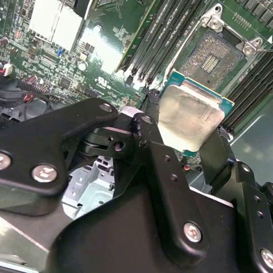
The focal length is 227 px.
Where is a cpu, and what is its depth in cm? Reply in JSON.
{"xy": [190, 113], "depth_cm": 14.4}
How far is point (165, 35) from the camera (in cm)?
23.6
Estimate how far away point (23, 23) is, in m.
0.232
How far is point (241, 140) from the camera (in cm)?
29.6
